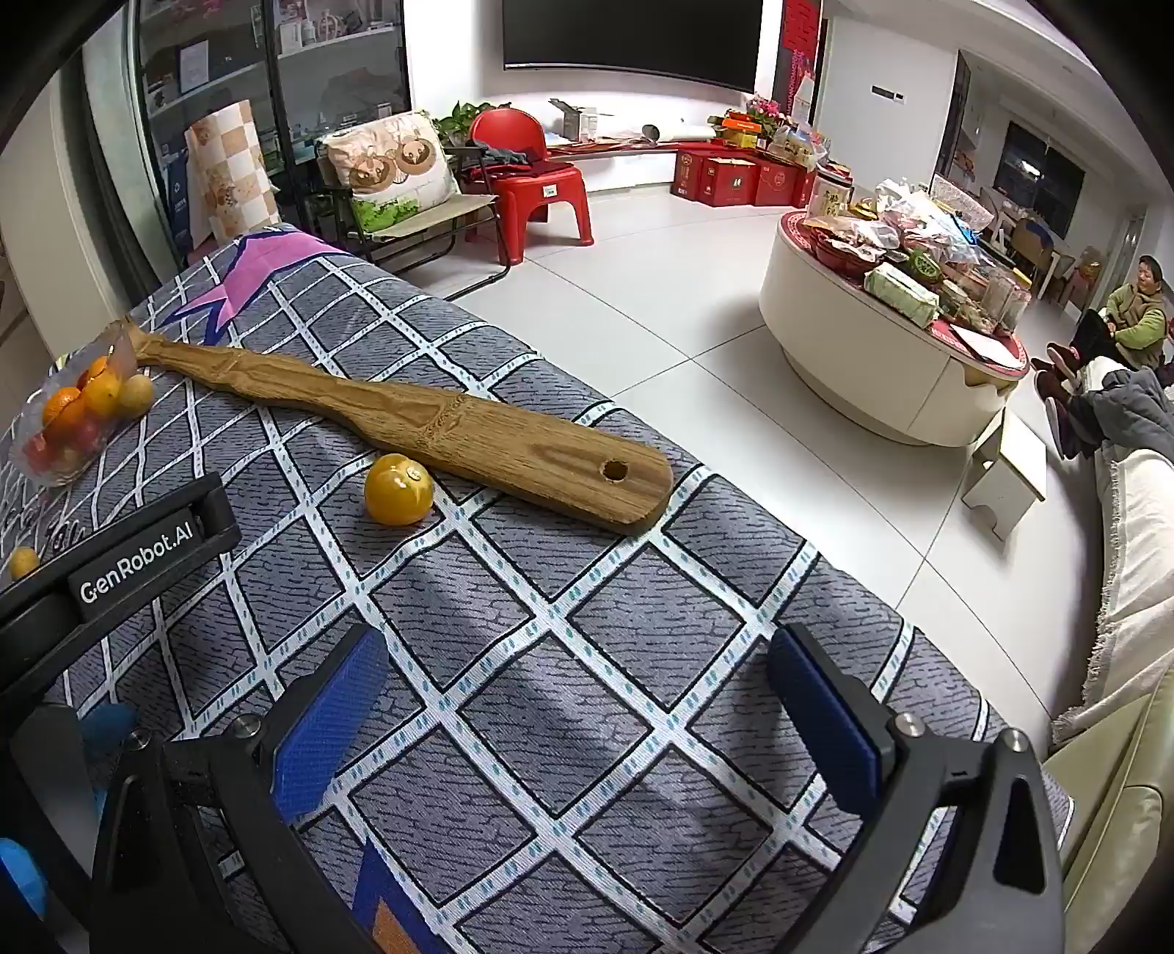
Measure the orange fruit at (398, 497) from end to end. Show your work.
Real span ≈ 2.1 cm
Opposite edges: (398, 453), (398, 525)
Span in pixels = 525 - 453 = 72 px
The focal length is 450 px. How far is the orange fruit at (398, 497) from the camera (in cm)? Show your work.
Distance from the camera = focal length * real span / span in pixels = 450 * 2.1 / 72 = 13.1 cm
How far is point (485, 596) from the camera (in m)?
0.120
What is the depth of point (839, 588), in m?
0.115
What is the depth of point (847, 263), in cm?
69.7
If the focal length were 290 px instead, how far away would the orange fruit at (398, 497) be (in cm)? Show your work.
Distance from the camera = focal length * real span / span in pixels = 290 * 2.1 / 72 = 8.5 cm
